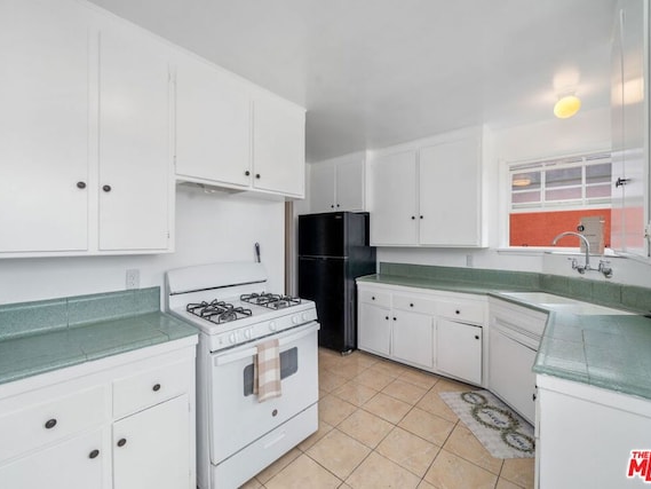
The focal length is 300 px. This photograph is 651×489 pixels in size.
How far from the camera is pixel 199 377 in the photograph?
1553mm

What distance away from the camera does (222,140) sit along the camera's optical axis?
1.86m

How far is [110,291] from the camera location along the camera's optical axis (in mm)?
1708

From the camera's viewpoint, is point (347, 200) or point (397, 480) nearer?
point (397, 480)

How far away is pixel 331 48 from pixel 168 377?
75.8 inches

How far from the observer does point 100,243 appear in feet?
4.62

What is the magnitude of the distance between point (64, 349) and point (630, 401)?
2074mm

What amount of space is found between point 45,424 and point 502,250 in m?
3.41

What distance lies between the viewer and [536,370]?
109 cm

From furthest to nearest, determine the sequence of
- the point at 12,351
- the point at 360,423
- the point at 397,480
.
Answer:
1. the point at 360,423
2. the point at 397,480
3. the point at 12,351

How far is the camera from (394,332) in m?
3.15

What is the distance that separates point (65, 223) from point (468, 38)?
2.21m

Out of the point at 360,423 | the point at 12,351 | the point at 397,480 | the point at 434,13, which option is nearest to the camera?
the point at 12,351

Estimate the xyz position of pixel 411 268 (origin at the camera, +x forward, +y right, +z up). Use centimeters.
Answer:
(356, 101, -29)

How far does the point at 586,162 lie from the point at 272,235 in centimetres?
282

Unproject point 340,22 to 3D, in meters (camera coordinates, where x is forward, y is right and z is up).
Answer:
(1.47, 0.07, 1.10)

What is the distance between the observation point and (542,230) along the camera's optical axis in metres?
3.45

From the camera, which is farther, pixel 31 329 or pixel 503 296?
pixel 503 296

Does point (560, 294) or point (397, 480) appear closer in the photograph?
point (397, 480)

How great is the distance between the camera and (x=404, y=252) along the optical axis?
3.63 m

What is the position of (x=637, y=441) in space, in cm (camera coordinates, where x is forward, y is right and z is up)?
(96, 97, -61)

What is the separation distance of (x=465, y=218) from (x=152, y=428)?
2.89m

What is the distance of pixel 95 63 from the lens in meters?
1.37
